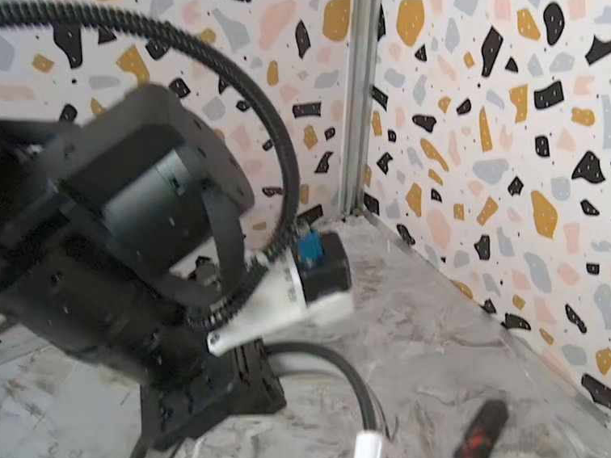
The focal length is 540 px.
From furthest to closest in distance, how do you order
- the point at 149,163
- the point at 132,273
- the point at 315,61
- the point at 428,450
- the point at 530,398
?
the point at 315,61 > the point at 530,398 > the point at 428,450 > the point at 132,273 > the point at 149,163

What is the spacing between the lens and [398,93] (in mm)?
851

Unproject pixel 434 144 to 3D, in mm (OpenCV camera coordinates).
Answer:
(200, -119, 813)

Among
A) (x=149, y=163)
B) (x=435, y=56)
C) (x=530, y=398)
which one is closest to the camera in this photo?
(x=149, y=163)

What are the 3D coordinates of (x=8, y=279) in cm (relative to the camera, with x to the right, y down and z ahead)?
(-12.3, 2.2, 26.7)

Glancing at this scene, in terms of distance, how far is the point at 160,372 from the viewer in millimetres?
325

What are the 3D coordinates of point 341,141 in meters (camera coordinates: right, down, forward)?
(0.070, -0.140, 0.956)

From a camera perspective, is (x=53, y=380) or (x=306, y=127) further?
(x=306, y=127)

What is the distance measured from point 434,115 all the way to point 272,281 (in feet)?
1.785

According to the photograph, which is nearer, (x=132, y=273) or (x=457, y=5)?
(x=132, y=273)

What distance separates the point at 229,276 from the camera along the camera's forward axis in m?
0.292

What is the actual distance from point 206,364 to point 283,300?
56 mm

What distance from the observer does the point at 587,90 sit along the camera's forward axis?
57.6 cm

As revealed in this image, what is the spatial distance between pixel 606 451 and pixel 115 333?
0.595 meters

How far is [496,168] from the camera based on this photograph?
72.2cm

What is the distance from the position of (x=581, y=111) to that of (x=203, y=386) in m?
0.508

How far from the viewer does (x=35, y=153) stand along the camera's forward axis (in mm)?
272

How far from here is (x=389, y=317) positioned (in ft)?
2.575

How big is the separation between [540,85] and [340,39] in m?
0.337

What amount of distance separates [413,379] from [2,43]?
0.576 meters

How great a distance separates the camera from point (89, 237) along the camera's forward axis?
27.6 cm

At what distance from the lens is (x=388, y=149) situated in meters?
0.910

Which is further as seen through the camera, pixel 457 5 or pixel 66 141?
pixel 457 5
